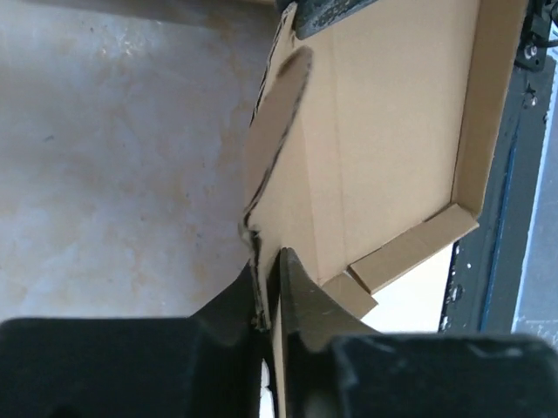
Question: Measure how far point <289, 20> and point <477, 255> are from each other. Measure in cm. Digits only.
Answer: 37.8

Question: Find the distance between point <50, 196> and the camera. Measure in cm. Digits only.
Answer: 20.8

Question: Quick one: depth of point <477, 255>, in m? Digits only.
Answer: 0.400

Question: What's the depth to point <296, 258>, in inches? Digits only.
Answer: 5.4

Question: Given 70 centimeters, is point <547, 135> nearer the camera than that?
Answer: Yes

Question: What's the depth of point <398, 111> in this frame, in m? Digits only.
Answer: 0.263

